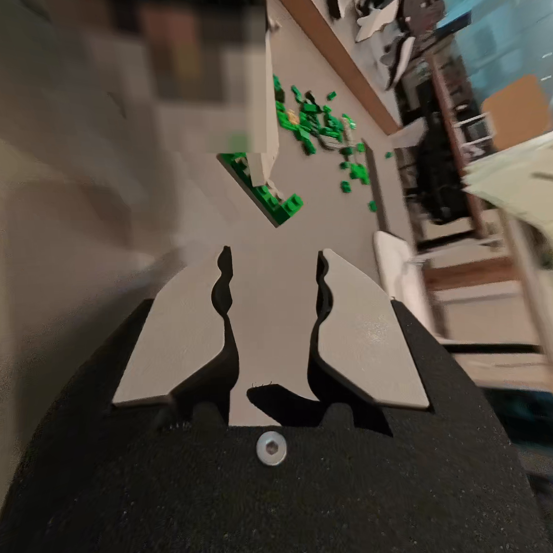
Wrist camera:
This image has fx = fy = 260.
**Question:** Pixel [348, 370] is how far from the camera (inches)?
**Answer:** 2.7 in or so.

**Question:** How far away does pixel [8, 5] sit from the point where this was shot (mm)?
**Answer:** Close to 121 mm.

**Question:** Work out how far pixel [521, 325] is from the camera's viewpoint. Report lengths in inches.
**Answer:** I'd estimate 111.9 in.

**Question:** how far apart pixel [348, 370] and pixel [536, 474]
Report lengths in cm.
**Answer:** Around 381.3 cm, point to point.

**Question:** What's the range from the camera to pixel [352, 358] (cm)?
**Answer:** I'd estimate 7.2 cm.

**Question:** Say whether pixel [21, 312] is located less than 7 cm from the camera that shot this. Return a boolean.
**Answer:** false

